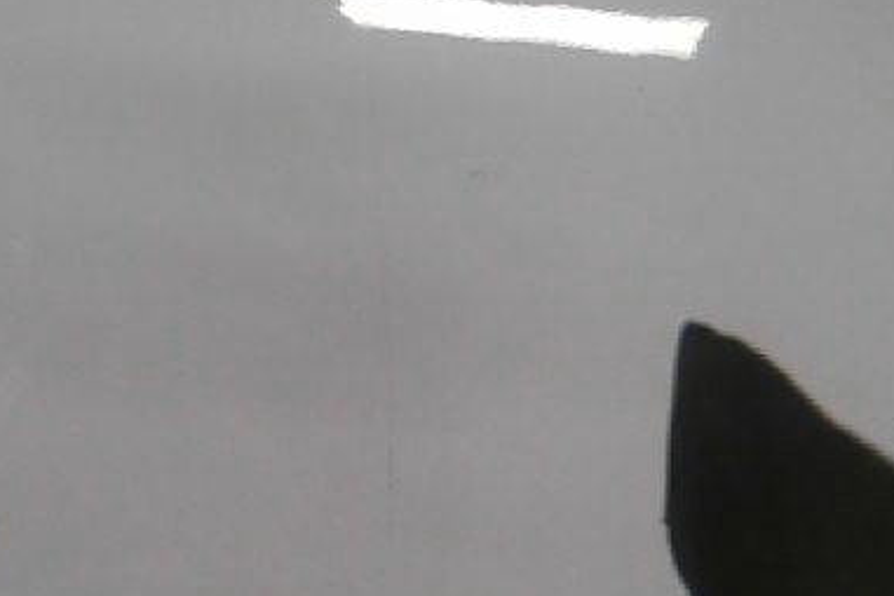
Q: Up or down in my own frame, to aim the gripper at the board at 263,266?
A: Down.
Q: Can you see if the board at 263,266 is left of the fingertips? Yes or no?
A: Yes.
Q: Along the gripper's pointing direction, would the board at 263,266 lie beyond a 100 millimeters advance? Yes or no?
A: Yes.
